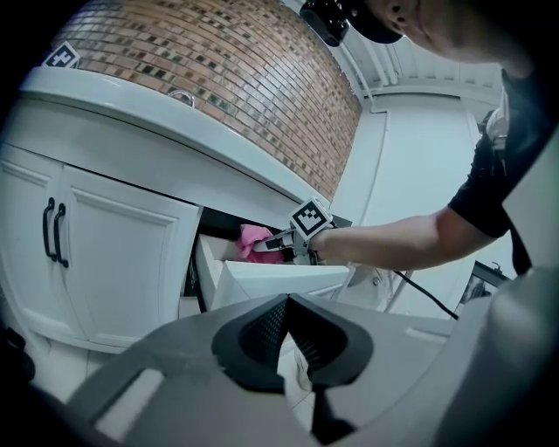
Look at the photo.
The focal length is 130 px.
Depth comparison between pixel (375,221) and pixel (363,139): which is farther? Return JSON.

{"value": "pixel (363,139)"}

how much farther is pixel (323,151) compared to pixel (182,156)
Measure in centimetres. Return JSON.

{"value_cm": 84.7}

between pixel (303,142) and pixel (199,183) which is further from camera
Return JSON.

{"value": "pixel (303,142)"}

